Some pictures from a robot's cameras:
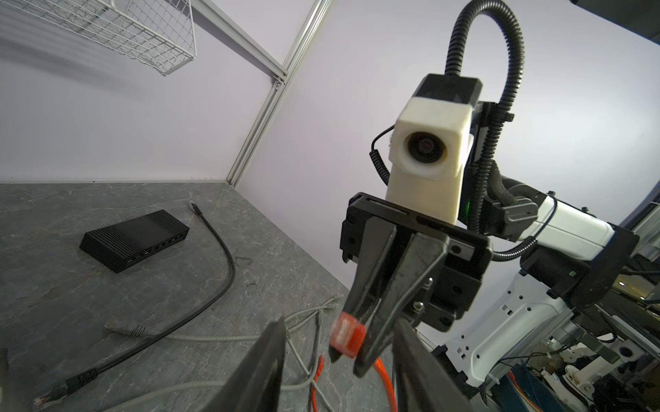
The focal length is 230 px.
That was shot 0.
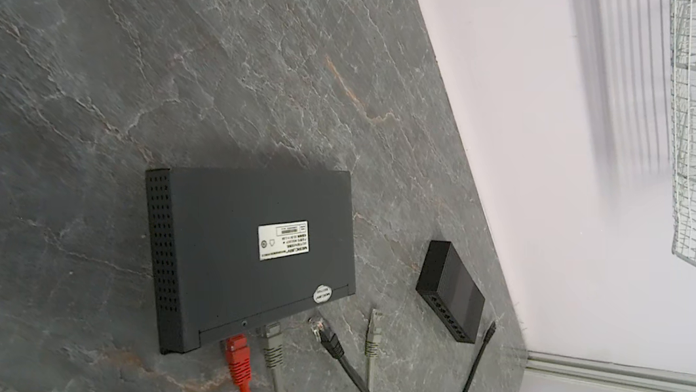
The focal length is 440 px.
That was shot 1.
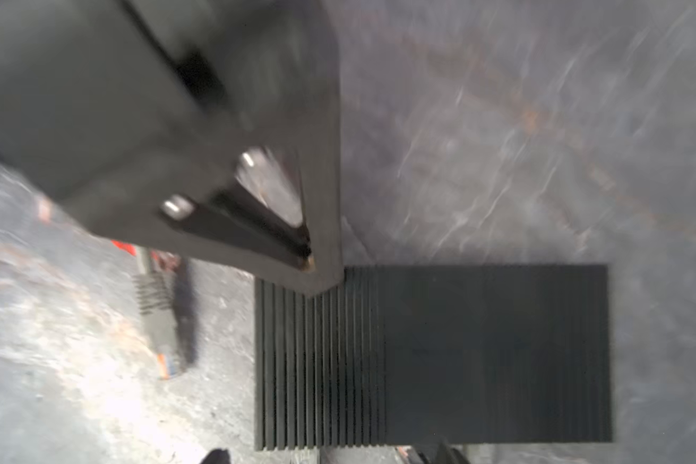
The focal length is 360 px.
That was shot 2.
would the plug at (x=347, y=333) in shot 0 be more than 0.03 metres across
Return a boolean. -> False
